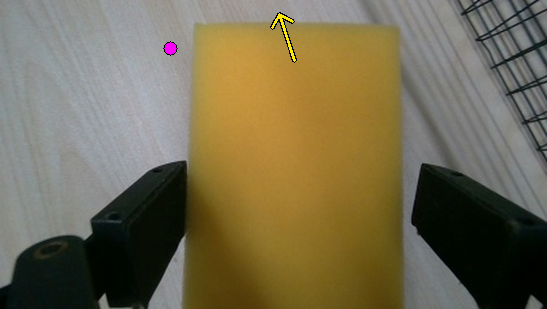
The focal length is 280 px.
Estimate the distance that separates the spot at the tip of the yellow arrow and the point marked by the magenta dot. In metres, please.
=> 0.051
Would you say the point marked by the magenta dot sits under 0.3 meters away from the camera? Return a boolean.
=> true
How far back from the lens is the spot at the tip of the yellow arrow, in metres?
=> 0.126
